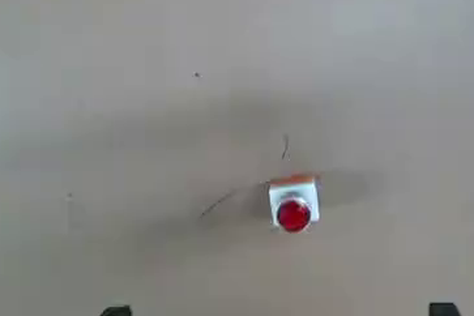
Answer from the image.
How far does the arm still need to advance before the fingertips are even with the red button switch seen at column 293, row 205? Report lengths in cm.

21.7

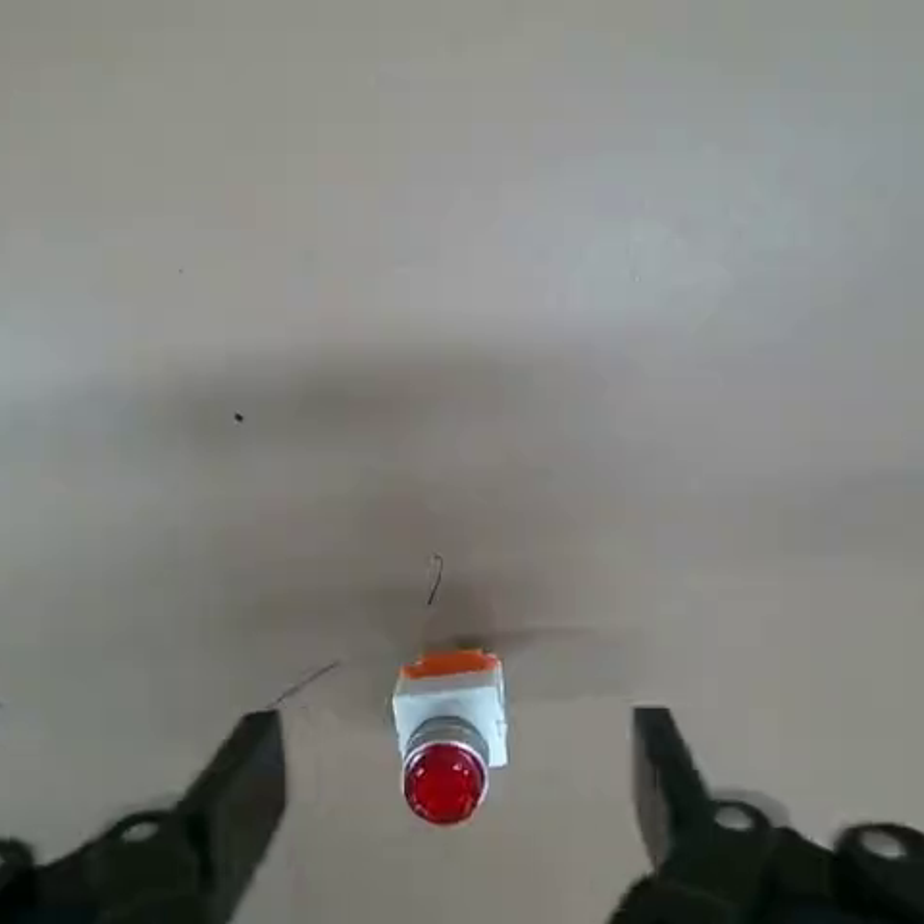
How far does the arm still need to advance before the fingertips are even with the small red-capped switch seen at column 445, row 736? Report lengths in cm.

7.5

